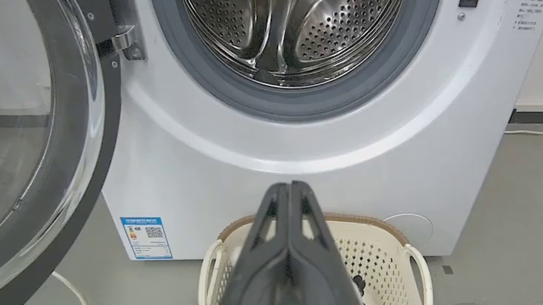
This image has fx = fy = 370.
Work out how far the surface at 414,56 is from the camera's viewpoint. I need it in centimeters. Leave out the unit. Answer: 47.4
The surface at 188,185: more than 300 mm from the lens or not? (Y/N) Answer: Y
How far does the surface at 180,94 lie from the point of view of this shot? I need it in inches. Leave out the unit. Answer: 20.2
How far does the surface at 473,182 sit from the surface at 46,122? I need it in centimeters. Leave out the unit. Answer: 57.4
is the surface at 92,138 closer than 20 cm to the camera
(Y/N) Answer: N
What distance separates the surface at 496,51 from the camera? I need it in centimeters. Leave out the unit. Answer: 43.7
